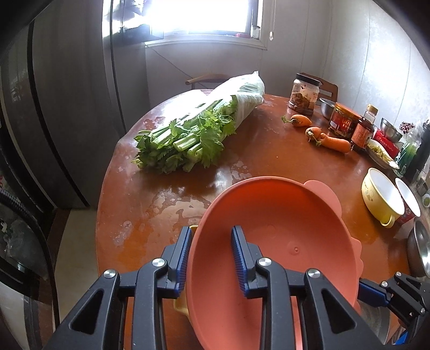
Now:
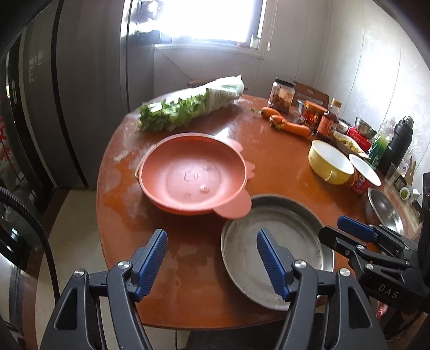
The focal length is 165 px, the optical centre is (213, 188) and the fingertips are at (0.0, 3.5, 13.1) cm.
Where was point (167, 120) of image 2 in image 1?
[182, 156]
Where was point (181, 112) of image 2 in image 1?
[206, 143]
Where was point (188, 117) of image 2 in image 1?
[217, 150]
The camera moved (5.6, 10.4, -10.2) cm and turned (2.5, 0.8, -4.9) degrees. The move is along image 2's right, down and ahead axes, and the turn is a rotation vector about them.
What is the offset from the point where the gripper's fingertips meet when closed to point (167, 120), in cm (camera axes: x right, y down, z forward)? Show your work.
Same point in image 1: (182, 156)
Lens distortion: too large to triangulate
Depth ~ 30.7 cm
Right of the camera ~ -9.4 cm
Down from the camera ~ -13.7 cm
From the fingertips = (right, down, depth) - fingertips = (-9.4, -13.7, 30.7) - (0.0, 3.5, 13.1) = (-9.4, -17.2, 17.6) cm
If I closed now, would that point be between the fingertips? no
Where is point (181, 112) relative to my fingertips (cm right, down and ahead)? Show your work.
Same point in image 1: (206, 143)
Lens distortion: too large to triangulate
Depth ~ 29.6 cm
Right of the camera ~ -6.2 cm
Down from the camera ~ -14.7 cm
From the fingertips = (right, down, depth) - fingertips = (-6.2, -14.7, 29.6) - (0.0, 3.5, 13.1) = (-6.2, -18.2, 16.5) cm
If I closed now, would that point be between the fingertips? no
